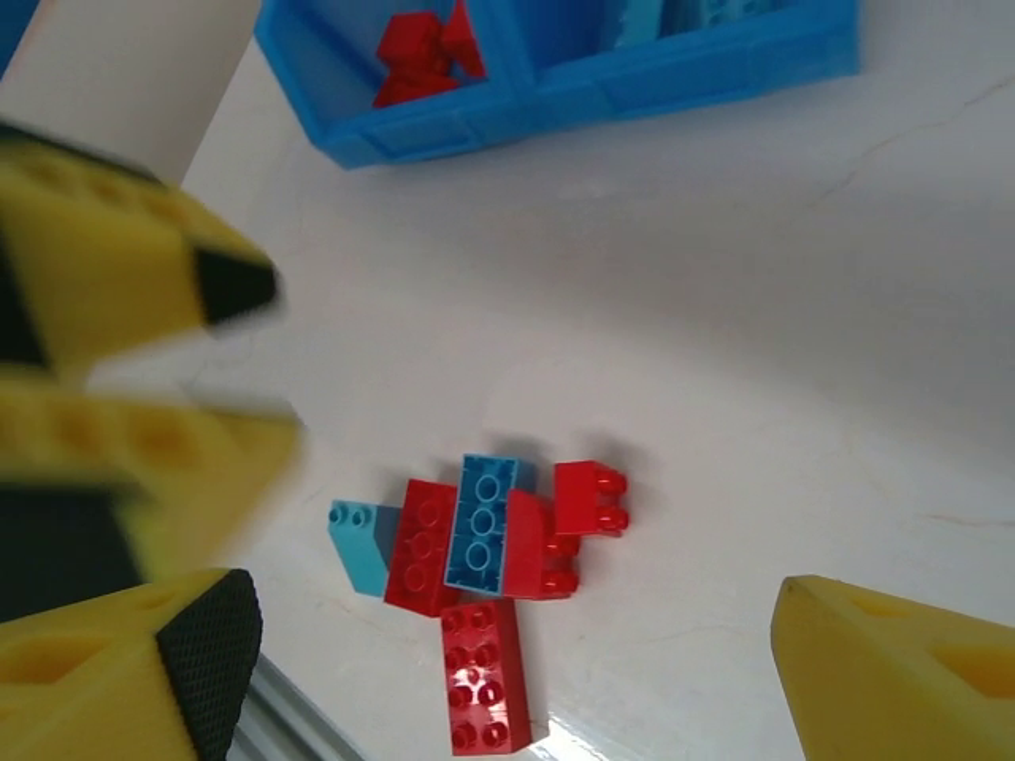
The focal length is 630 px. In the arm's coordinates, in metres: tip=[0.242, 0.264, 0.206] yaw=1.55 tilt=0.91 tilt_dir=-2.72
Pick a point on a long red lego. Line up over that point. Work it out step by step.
Long red lego: at (487, 704)
Where the gripper would land: (739, 598)
Error right in the picture ≈ -0.107 m
Error up in the picture ≈ -0.045 m
Picture right, in the arm's axes = (cos(yaw), sin(yaw)) = (cos(1.55), sin(1.55)) = (0.021, 1.000)
Picture up, in the arm's axes = (-sin(yaw), cos(yaw)) = (-1.000, 0.021)
Move = error right × picture right + error up × picture up = -0.107 × (0.021, 1.000) + (-0.045) × (-1.000, 0.021) = (0.043, -0.108) m
Target = tip + move = (0.242, 0.264) + (0.043, -0.108) = (0.285, 0.156) m
Length of the move = √(0.043² + (-0.108)²) = 0.116 m
Lined up to begin with (within 0.02 m)? 0.116 ≥ 0.02, so no
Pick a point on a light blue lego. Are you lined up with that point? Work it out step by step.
Light blue lego: at (473, 569)
Where the gripper would land: (739, 598)
Error right in the picture ≈ -0.114 m
Error up in the picture ≈ 0.012 m
Picture right, in the arm's axes = (cos(yaw), sin(yaw)) = (cos(1.55), sin(1.55)) = (0.021, 1.000)
Picture up, in the arm's axes = (-sin(yaw), cos(yaw)) = (-1.000, 0.021)
Move = error right × picture right + error up × picture up = -0.114 × (0.021, 1.000) + 0.012 × (-1.000, 0.021) = (-0.014, -0.114) m
Target = tip + move = (0.242, 0.264) + (-0.014, -0.114) = (0.228, 0.150) m
Length of the move = √((-0.014)² + (-0.114)²) = 0.115 m
Lined up (within 0.02 m)? 0.115 ≥ 0.02, so no
